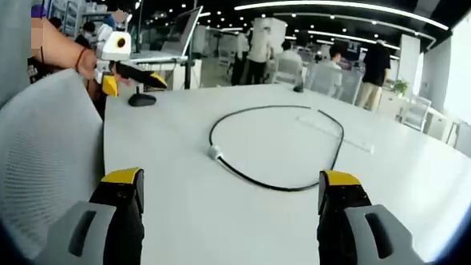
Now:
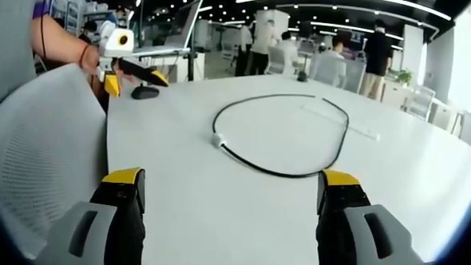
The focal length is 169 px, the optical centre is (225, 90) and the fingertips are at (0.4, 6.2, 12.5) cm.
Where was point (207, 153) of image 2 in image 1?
[203, 165]
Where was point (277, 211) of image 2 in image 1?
[272, 223]
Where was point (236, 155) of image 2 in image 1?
[233, 168]
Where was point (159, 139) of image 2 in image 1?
[155, 148]
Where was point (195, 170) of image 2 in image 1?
[191, 182]
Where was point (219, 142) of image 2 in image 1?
[215, 155]
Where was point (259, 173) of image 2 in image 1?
[255, 186]
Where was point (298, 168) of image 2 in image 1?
[294, 181]
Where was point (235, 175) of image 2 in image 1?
[231, 187]
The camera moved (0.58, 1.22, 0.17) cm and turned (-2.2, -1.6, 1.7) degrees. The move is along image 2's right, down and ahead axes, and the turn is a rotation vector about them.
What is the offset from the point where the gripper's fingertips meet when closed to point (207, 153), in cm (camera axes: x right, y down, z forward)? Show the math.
In image 1: (203, 165)
Lens distortion: small
Corrected for the turn = (203, 165) rotated by (2.2, 1.6, -1.7) degrees = (210, 158)
Parallax in y = 158 - 153 = 5 px, too small to triangulate
Depth: about 28.7 cm
Right of the camera: about -3.3 cm
Down from the camera: about 11.3 cm
From the fingertips = (right, down, depth) - fingertips = (-3.3, 11.3, 28.7) - (0.4, 6.2, 12.5) = (-3.7, 5.1, 16.2) cm
Between the fingers? no
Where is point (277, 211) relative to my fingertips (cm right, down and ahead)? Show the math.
In image 1: (272, 223)
Lens distortion: too large to triangulate
Depth: about 17.0 cm
Right of the camera: about 6.7 cm
Down from the camera: about 15.6 cm
From the fingertips = (right, down, depth) - fingertips = (6.7, 15.6, 17.0) - (0.4, 6.2, 12.5) = (6.3, 9.4, 4.5) cm
Between the fingers? no
